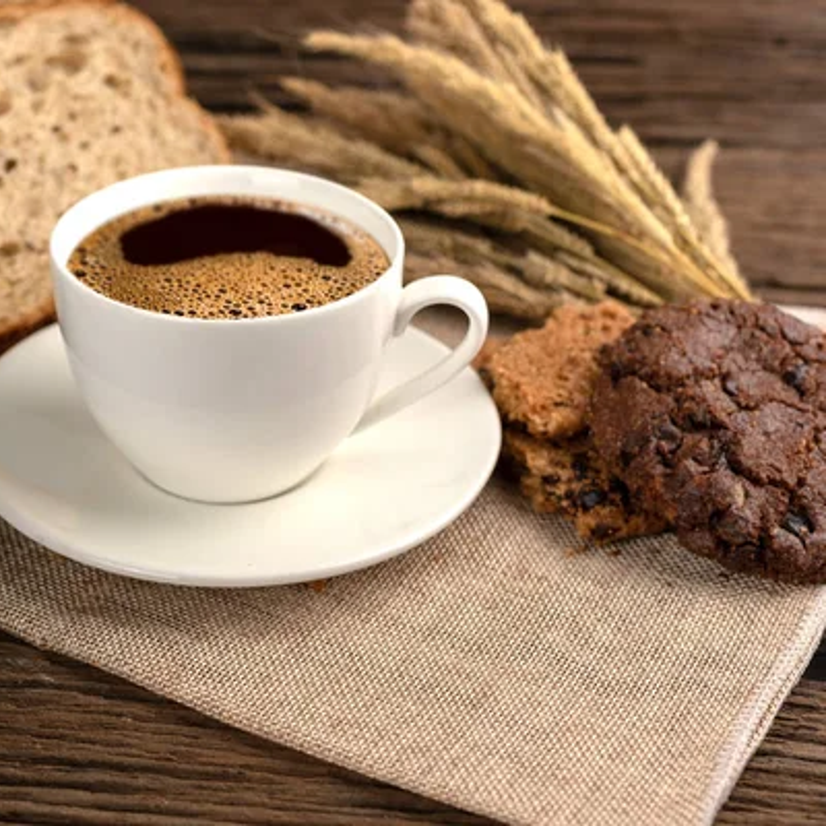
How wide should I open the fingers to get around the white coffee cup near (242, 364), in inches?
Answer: About 3.4 in
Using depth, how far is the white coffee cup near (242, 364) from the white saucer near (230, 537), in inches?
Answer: About 1.9 in
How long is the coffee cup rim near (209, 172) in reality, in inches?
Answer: About 3.7 in
